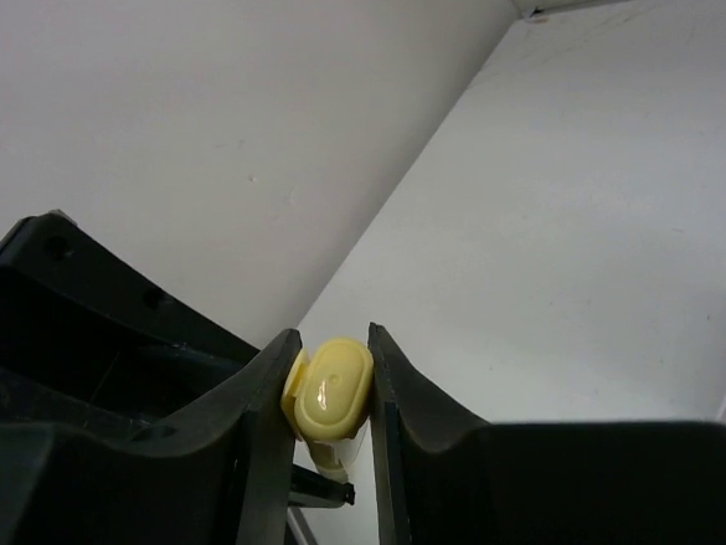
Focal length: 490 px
Prompt: How much greater is the camera distance to the spot at (494, 276) than to the spot at (609, 510)?
Response: Around 0.48 m.

Prompt: Estimate how far from the lens the spot at (698, 128) is.
Response: Around 0.43 m.

Prompt: need distance the spot at (261, 128) to the spot at (494, 276)
Response: Around 0.37 m.

Prompt: Has the spot at (680, 111) got more than 0.9 m of space between it and the camera? Yes or no?
Response: No.

Prompt: Does the spot at (449, 30) fall at a range of less than 0.4 m from the camera? Yes or no?
Response: No.

Prompt: Estimate depth: the spot at (261, 157).
Response: Around 0.67 m.

Prompt: the depth at the spot at (261, 128)?
Response: Around 0.66 m.

